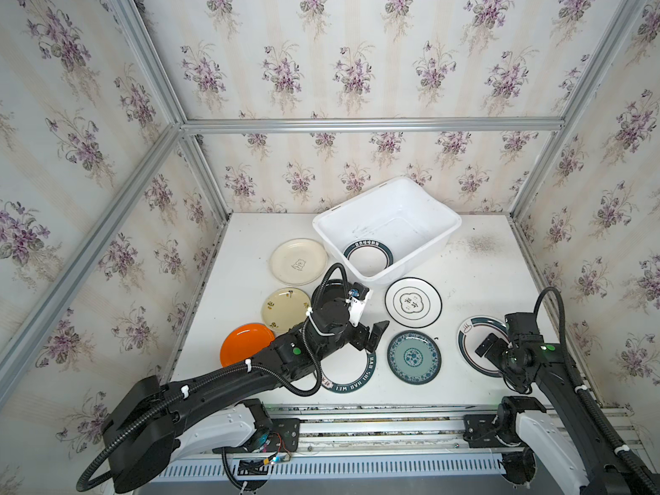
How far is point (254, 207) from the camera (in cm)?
124.3
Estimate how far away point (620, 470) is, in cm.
41.1
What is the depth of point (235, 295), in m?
0.99
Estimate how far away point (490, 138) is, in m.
1.07
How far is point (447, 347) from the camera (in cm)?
87.7
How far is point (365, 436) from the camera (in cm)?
75.3
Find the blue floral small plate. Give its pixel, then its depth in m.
(414, 358), 0.864 m
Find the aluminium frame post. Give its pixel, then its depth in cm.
(226, 211), 124.1 cm
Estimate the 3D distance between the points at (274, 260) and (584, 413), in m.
0.91
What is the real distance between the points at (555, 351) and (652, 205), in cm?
45.7
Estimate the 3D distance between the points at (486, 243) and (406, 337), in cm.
50.6
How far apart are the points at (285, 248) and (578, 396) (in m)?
0.91
